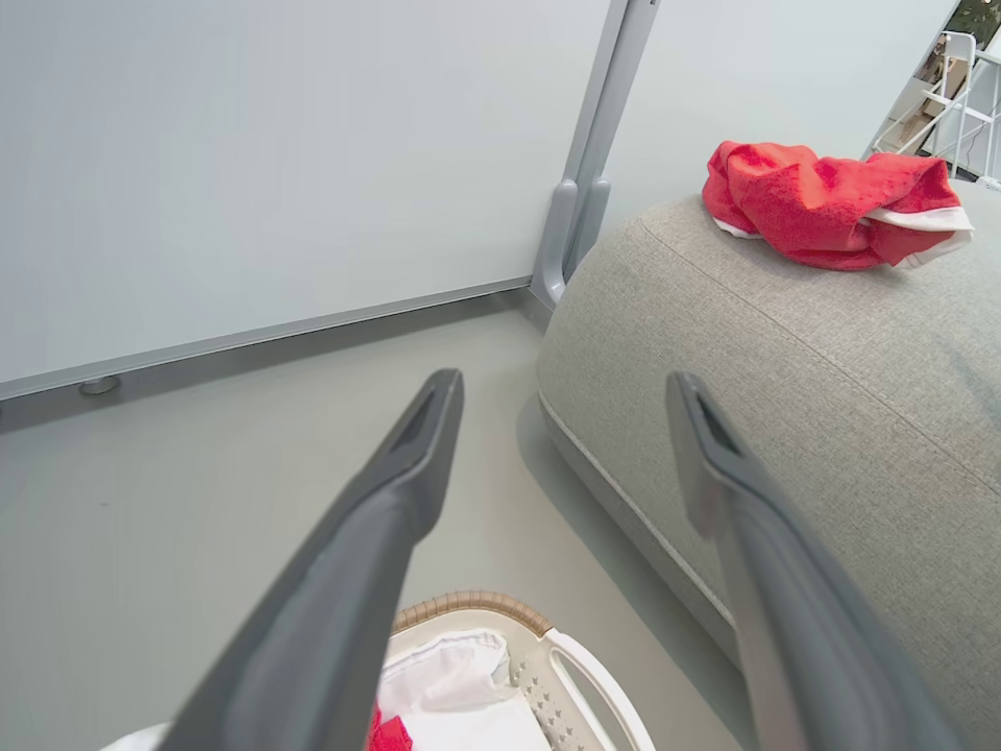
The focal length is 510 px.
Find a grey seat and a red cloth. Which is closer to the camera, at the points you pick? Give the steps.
Grey seat: pixel (972, 418), depth ≈ 30.7 cm
Red cloth: pixel (852, 215), depth ≈ 34.1 cm
Depths: 30.7 < 34.1
Answer: grey seat
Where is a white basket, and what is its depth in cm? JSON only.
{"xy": [541, 648], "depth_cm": 33.1}
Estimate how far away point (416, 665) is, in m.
0.334
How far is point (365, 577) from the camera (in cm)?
6.2
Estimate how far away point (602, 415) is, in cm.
46.3
